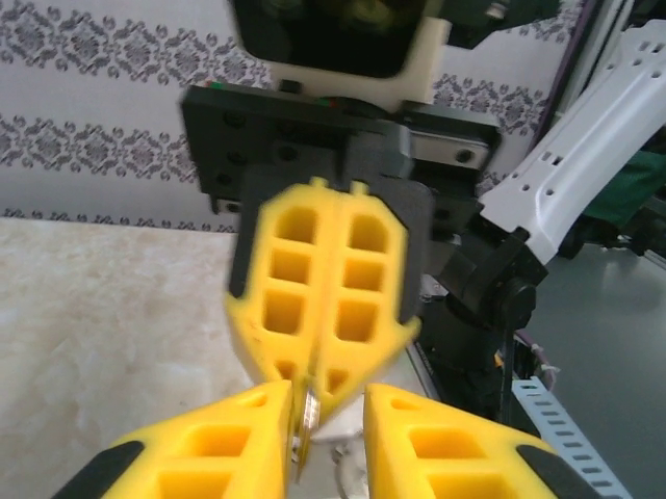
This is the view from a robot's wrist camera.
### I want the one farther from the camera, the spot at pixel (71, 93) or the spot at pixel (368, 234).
The spot at pixel (71, 93).

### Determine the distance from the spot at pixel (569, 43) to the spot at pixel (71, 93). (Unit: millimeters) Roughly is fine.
684 mm.

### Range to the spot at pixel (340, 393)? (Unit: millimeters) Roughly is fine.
100 mm.

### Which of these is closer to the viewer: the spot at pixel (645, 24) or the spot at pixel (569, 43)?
The spot at pixel (645, 24).

